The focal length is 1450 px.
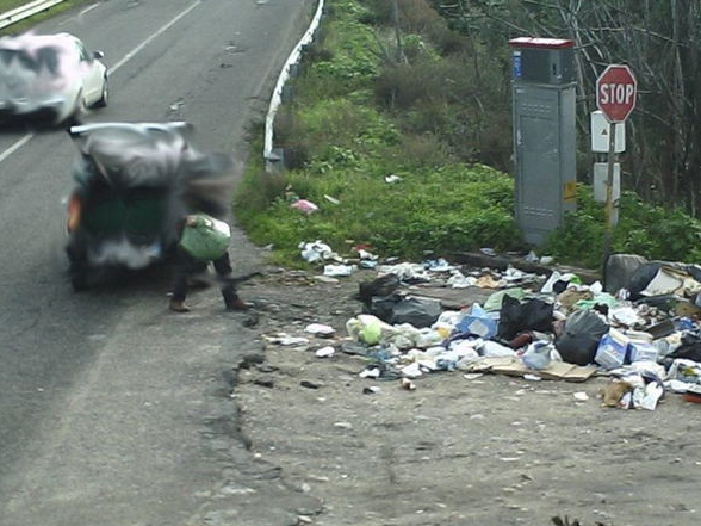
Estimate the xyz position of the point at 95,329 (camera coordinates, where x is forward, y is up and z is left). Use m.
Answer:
(13.04, -0.60, 2.28)

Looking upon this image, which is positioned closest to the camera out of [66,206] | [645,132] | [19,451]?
[19,451]

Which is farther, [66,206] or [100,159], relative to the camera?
[66,206]

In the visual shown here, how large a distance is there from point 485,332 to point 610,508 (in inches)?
163

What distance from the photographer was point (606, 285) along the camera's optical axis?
569 inches

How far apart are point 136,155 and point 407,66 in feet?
51.9

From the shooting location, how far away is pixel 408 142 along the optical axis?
2194cm

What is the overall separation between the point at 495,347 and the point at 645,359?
131 centimetres

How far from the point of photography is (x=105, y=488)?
9287 mm

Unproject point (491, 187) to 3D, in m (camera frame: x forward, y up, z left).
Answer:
(17.88, 0.93, -1.75)

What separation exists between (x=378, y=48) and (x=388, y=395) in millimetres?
22264

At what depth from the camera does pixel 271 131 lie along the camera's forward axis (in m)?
21.5

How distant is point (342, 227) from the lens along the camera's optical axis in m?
16.8

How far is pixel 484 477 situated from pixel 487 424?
3.93 feet

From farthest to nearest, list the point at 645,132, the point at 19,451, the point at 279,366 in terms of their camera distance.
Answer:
the point at 645,132 > the point at 279,366 > the point at 19,451

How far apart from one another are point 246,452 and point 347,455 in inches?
27.8

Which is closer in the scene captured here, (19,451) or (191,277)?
(19,451)

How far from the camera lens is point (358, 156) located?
822 inches

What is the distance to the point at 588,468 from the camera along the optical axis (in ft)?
31.9

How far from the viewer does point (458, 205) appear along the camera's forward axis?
1725 centimetres

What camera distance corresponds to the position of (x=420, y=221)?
1654cm

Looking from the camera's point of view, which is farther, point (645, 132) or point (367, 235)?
point (645, 132)

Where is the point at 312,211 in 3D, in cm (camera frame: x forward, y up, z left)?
(1753, 62, 45)
